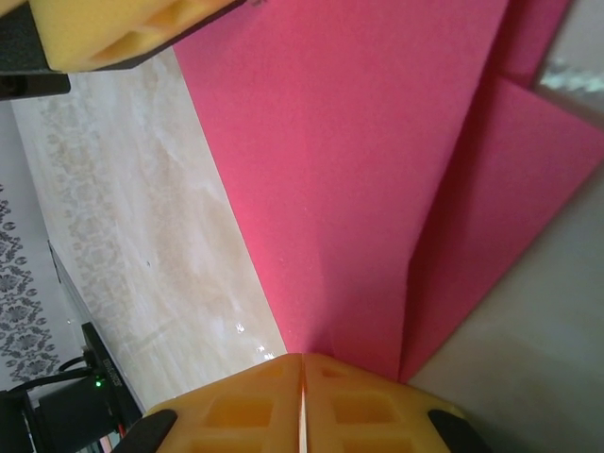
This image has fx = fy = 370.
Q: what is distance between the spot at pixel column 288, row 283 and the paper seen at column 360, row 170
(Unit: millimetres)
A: 38 mm.
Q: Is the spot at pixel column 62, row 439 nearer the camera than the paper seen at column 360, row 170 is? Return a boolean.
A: False
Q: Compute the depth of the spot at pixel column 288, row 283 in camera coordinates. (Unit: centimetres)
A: 9.2 cm.
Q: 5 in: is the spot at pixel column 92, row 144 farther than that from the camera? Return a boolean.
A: True
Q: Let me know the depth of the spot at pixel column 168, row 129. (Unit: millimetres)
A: 124 mm.
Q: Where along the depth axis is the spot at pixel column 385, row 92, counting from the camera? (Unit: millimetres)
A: 57 mm.
